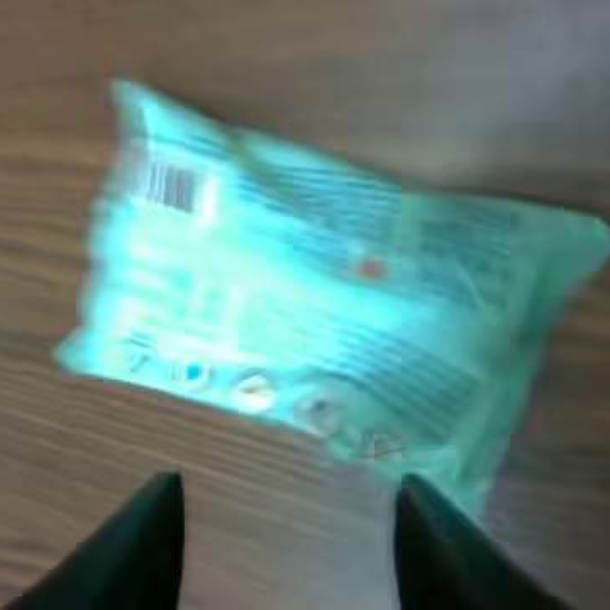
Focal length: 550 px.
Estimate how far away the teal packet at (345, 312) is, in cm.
17.0
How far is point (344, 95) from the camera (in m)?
0.14
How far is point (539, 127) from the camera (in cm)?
13.0
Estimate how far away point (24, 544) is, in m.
0.23
